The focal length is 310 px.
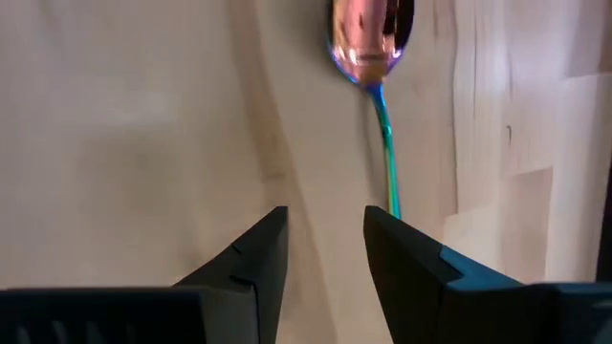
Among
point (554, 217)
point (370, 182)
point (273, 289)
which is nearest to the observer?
point (273, 289)

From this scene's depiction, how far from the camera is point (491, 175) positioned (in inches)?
7.65

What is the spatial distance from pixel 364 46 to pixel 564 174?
0.579 feet

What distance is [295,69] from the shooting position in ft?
0.485

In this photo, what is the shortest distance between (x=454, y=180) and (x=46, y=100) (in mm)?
206

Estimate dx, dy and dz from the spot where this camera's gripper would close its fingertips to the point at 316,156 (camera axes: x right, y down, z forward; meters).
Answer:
(-0.005, -0.026, 0.050)

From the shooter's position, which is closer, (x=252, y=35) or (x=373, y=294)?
(x=252, y=35)

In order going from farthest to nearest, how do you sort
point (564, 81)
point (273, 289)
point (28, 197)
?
point (564, 81)
point (28, 197)
point (273, 289)

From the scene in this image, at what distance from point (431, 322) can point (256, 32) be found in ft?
0.425

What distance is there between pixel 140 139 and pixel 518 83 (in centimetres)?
21.1

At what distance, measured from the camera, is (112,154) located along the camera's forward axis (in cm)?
13.3

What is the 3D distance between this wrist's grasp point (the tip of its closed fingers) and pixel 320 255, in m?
0.068

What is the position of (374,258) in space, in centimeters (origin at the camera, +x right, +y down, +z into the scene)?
(2.1, 2.7, 9.7)

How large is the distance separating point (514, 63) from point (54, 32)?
0.231 meters

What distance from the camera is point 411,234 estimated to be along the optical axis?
84 millimetres

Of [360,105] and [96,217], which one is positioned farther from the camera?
[360,105]

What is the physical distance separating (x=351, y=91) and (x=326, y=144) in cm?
3.0

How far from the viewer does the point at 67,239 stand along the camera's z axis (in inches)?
5.28

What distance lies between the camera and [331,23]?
0.451 ft

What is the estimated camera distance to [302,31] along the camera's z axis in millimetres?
145

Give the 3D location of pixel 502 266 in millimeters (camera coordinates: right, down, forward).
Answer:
(135, 65, 213)

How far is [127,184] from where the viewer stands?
0.449ft

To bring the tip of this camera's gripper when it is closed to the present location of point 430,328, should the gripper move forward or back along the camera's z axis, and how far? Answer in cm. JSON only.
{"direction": "back", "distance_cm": 4.4}

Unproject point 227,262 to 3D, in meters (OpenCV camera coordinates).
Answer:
(-0.017, 0.019, 0.066)

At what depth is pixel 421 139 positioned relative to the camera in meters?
0.175

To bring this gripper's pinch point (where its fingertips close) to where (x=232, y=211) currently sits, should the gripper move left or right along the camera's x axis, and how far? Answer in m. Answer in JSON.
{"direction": "left", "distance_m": 0.046}
